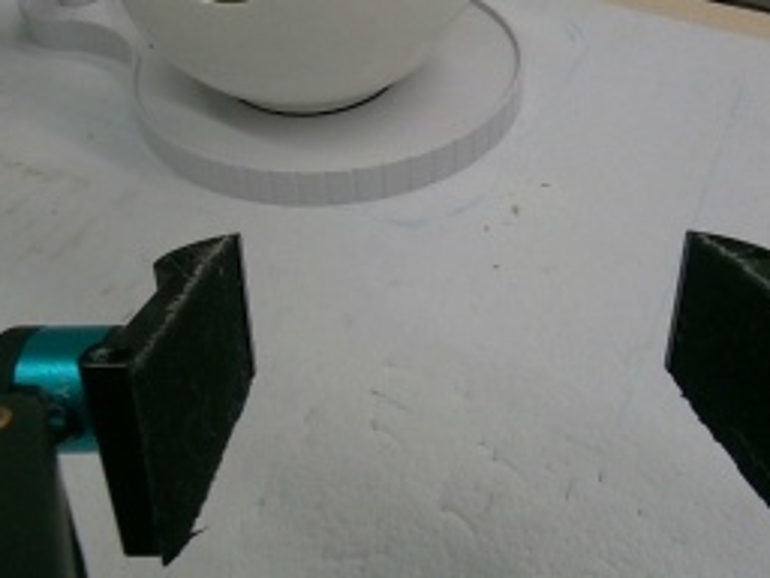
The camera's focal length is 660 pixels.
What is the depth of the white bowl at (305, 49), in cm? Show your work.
Actual size ≈ 10.4 cm
Edge pixels: (142, 33), (443, 33)
Size in pixels = 443 - 142 = 301 px
Distance = focal length × actual size / size in pixels = 660 × 10.4 / 301 = 22.8 cm
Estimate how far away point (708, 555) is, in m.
0.155
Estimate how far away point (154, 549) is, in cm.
7.9
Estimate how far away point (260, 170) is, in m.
0.234
